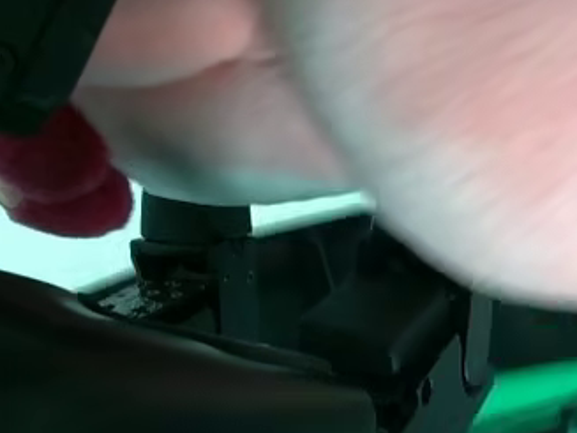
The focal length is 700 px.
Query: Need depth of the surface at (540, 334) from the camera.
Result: It's about 751 millimetres away.
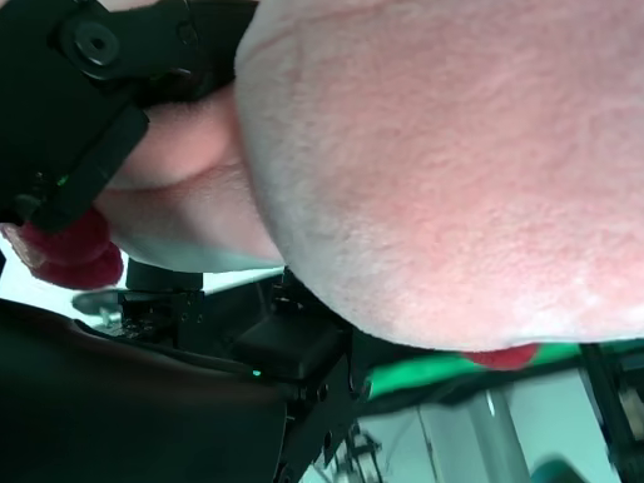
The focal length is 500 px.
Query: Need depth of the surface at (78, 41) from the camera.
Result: It's about 66 millimetres away.
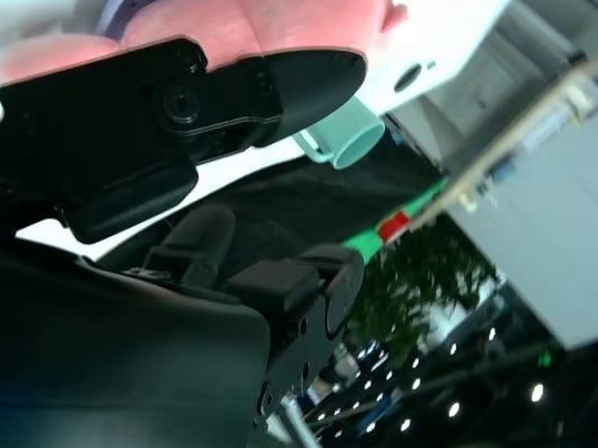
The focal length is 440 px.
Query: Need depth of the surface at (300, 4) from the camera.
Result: It's about 244 millimetres away.
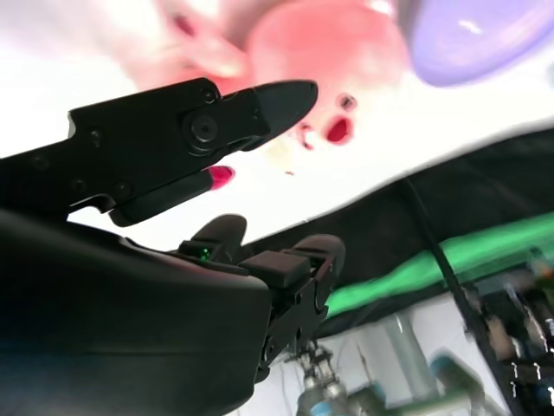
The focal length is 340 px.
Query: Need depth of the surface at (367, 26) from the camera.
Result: It's about 277 millimetres away.
